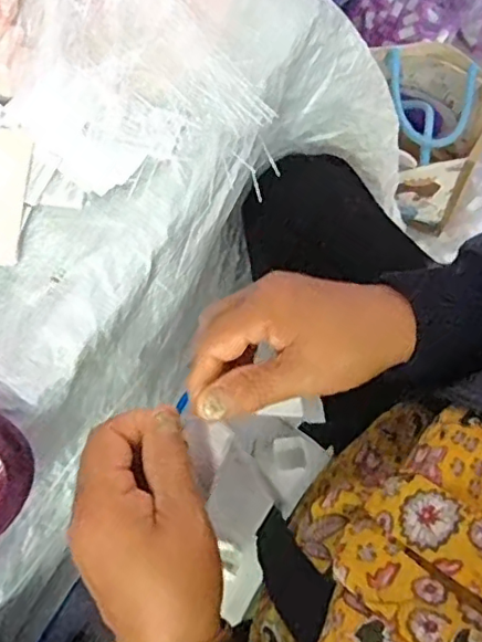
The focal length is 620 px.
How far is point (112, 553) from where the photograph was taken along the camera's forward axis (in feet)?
1.054

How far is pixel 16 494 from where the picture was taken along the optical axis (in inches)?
14.18

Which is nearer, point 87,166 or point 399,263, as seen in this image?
point 87,166

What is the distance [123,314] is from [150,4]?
0.222 m

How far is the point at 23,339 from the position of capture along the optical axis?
15.72 inches

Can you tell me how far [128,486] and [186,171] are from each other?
20.7cm

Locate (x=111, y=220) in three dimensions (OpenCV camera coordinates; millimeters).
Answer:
(-89, -70, 414)

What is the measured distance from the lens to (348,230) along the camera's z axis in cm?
56.1

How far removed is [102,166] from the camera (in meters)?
0.413

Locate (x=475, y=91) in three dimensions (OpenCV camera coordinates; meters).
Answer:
(0.314, -0.307, 0.785)

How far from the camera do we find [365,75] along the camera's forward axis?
0.541 metres

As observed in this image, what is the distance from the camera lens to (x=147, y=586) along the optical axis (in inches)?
12.38

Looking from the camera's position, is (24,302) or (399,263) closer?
(24,302)

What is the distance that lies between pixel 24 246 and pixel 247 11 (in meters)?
0.235

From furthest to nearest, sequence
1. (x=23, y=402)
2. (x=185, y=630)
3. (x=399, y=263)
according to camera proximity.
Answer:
(x=399, y=263) → (x=23, y=402) → (x=185, y=630)

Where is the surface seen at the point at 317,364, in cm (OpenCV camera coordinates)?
(4.0, 2.1, 33.1)

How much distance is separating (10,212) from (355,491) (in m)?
0.279

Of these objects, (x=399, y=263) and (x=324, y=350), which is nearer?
(x=324, y=350)

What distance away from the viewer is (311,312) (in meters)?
0.336

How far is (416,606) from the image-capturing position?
0.256 metres

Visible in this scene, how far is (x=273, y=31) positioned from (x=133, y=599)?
0.375 meters

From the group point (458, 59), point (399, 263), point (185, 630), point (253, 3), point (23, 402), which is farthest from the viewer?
point (458, 59)
